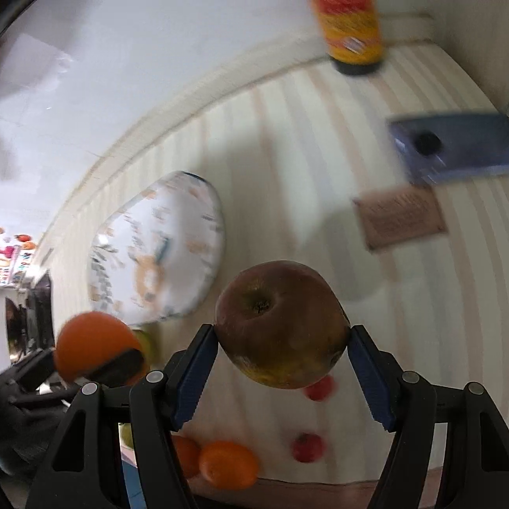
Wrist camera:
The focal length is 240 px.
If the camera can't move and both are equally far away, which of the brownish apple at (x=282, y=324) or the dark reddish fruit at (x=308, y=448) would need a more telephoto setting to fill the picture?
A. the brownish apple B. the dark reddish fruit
B
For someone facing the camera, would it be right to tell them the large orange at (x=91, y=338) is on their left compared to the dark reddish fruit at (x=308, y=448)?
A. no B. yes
A
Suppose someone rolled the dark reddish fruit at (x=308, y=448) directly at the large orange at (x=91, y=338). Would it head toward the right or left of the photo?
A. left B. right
A
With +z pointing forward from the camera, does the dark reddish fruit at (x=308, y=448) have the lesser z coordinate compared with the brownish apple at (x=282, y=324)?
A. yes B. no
B
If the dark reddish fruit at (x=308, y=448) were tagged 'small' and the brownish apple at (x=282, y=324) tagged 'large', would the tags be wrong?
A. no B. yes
A
